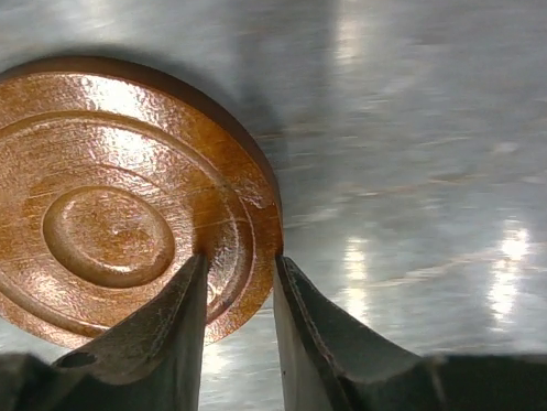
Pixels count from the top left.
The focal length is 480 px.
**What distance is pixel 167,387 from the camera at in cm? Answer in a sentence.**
I'd say 7.4 centimeters.

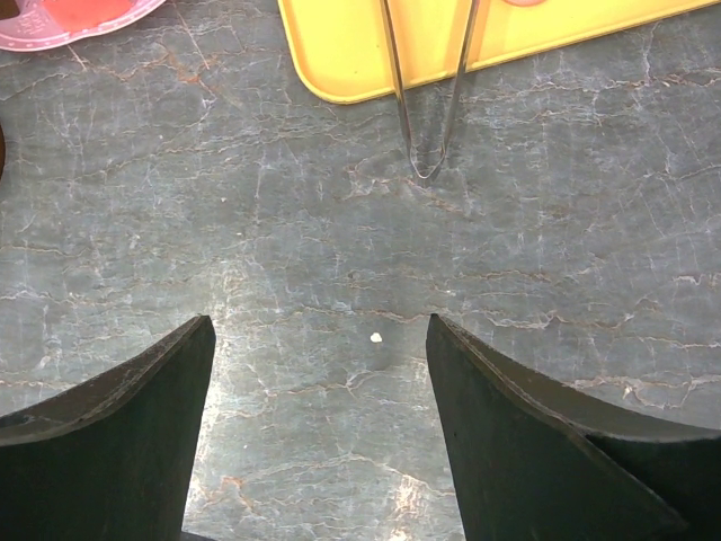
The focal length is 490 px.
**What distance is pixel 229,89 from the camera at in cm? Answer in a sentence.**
I'd say 32.6 centimeters.

